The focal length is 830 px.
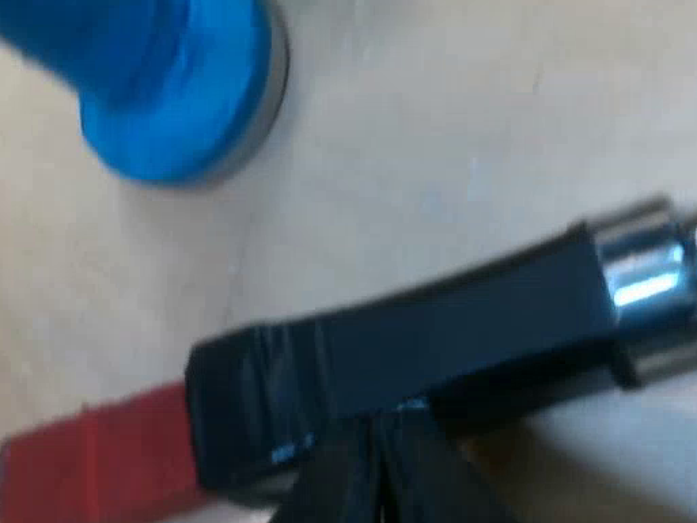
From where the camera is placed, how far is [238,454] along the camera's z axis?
0.130 metres

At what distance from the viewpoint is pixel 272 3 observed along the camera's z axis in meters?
0.181

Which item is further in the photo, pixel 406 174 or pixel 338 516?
pixel 406 174

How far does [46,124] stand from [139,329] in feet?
0.216

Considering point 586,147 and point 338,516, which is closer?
point 338,516

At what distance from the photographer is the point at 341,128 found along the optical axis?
0.167 m

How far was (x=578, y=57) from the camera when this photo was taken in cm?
14.4

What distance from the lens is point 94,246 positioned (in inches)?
7.68

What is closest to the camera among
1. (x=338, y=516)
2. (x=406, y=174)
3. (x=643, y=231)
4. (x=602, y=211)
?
(x=338, y=516)

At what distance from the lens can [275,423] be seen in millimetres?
129

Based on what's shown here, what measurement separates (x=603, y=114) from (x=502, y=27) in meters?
0.027

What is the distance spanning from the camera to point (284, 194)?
17.0 centimetres

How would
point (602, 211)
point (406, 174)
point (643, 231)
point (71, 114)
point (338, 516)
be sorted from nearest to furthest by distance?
1. point (338, 516)
2. point (643, 231)
3. point (602, 211)
4. point (406, 174)
5. point (71, 114)

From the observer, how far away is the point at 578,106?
0.142 meters

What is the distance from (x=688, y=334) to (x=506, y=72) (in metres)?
0.064

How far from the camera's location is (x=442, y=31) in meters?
0.160

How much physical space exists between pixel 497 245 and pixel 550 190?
0.013 meters

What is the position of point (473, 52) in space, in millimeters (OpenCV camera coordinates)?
(23, -39, 155)

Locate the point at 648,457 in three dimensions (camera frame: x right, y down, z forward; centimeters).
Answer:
(4.5, 2.9, 12.4)

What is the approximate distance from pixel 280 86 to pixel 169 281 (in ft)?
0.158

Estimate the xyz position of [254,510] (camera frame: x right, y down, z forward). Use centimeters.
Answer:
(-1.8, 4.7, 15.6)

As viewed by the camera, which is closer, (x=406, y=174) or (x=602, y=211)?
(x=602, y=211)

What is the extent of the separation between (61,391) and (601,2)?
0.454 ft
